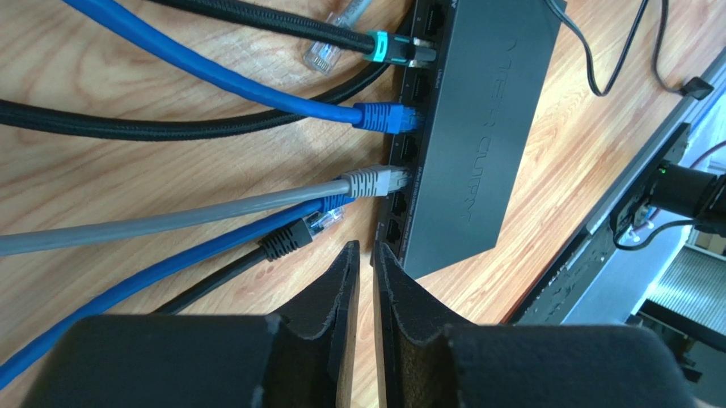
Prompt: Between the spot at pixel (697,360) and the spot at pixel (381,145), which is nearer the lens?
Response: the spot at pixel (381,145)

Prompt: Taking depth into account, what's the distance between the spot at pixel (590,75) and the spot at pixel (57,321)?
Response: 37.0 centimetres

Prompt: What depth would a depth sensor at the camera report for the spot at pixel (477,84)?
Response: 18.0 centimetres

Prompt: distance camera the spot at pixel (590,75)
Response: 29.8 centimetres

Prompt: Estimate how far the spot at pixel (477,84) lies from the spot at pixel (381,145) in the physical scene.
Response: 5.6 centimetres

